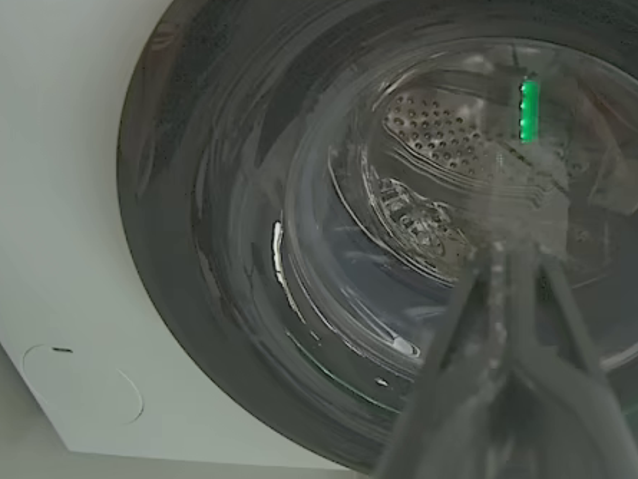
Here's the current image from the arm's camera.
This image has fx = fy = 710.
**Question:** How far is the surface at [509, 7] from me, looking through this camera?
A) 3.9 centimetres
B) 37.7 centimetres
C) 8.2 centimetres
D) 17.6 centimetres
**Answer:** B)

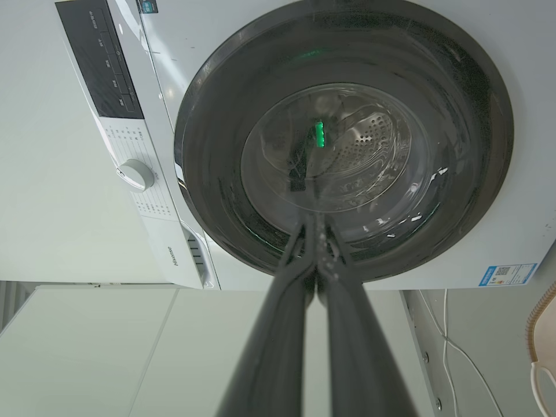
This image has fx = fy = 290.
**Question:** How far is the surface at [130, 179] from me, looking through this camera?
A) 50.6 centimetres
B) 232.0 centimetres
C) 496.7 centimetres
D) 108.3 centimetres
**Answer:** A)

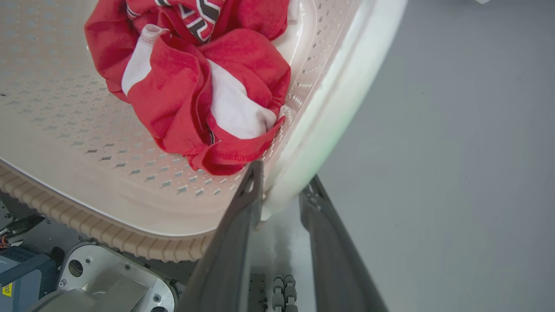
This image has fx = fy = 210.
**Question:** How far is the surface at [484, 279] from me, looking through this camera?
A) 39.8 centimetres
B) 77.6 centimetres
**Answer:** A)

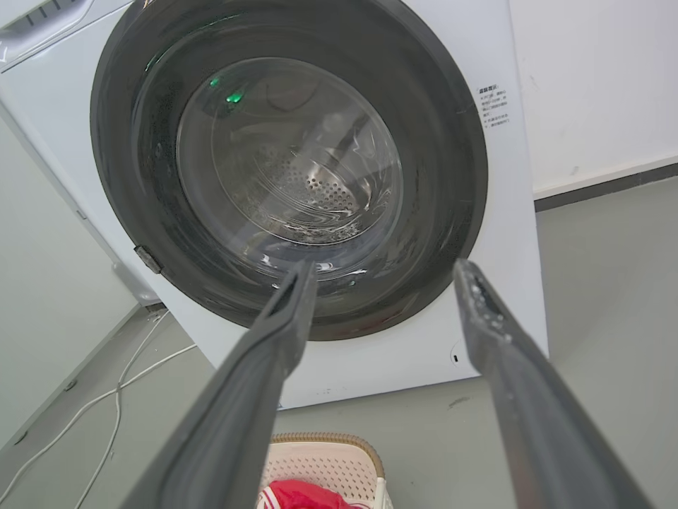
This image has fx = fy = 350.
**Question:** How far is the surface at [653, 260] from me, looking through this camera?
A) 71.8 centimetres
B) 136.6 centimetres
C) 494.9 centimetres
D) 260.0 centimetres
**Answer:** A)

